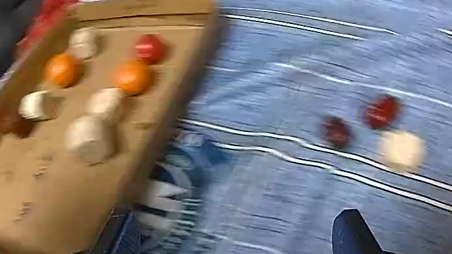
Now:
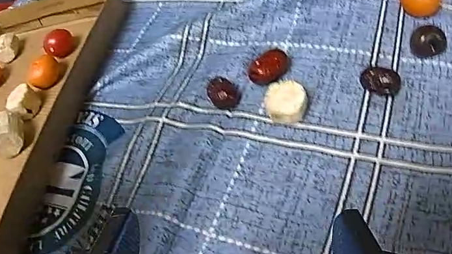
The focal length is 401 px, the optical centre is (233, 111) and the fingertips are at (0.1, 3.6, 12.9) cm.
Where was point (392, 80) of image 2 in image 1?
out of view
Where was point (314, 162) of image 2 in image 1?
[423, 213]
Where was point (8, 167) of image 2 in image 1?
[89, 174]
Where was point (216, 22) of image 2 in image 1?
[325, 56]
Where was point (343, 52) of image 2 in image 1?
[451, 108]
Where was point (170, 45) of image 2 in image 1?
[276, 73]
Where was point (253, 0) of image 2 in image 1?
[362, 40]
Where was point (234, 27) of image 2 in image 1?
[344, 65]
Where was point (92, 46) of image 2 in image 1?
[191, 60]
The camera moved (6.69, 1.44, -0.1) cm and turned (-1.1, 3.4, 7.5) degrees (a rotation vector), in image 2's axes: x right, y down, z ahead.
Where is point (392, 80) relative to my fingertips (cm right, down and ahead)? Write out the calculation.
Same point in image 1: out of view, so can't triangulate
Depth by eye: about 24.2 cm
Right of the camera: about 10.2 cm
Down from the camera: about -2.0 cm
Offset = (right, down, depth) - fingertips = (10.2, -2.0, 24.2) - (0.1, 3.6, 12.9) = (10.1, -5.6, 11.3) cm
Between the fingers? no
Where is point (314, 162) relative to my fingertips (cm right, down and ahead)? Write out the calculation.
Same point in image 1: (423, 213)
Lens distortion: too large to triangulate
Depth by eye: about 24.1 cm
Right of the camera = (x - centre x) * depth / focal length = (314 - 233) * 24.1 / 401 = 4.9 cm
Down from the camera = (y - centre y) * depth / focal length = (162 - 111) * 24.1 / 401 = 3.1 cm
Offset = (right, down, depth) - fingertips = (4.9, 3.1, 24.1) - (0.1, 3.6, 12.9) = (4.8, -0.5, 11.2) cm
Between the fingers? no
